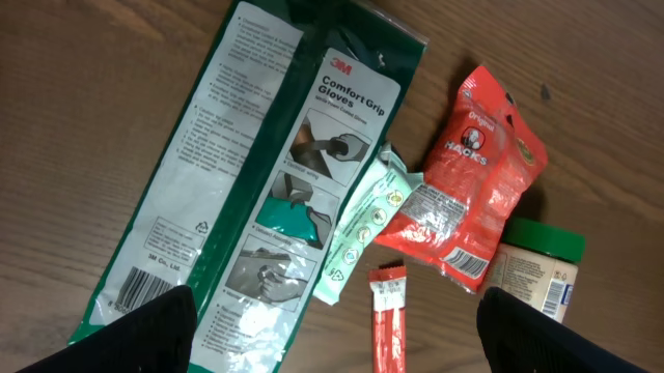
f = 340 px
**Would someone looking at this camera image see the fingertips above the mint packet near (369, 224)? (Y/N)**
N.

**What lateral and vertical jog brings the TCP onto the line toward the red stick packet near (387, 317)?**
The offset is 4.6 centimetres right and 15.6 centimetres down.

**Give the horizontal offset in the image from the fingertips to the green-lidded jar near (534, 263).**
Just about 15.9 centimetres right.

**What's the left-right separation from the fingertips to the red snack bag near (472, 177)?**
It's 10.8 centimetres right.

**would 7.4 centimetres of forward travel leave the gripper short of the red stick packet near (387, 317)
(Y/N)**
Y

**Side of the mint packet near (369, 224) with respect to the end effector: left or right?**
Looks like right.

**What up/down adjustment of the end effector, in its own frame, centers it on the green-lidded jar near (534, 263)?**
For the arm to point straight at the green-lidded jar near (534, 263), its up/down shift in the gripper's frame is 9.9 centimetres down.

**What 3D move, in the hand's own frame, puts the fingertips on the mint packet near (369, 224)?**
Using the gripper's own axes, the move from the fingertips to the mint packet near (369, 224) is 2.7 centimetres right, 6.6 centimetres down and 14.7 centimetres forward.

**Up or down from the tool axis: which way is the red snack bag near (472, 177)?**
For pointing at the red snack bag near (472, 177), the required vertical shift in the tool frame is down.

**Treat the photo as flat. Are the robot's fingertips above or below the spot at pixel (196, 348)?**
In the photo, the robot's fingertips are above the spot at pixel (196, 348).

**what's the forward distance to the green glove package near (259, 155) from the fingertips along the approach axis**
14.5 centimetres ahead.

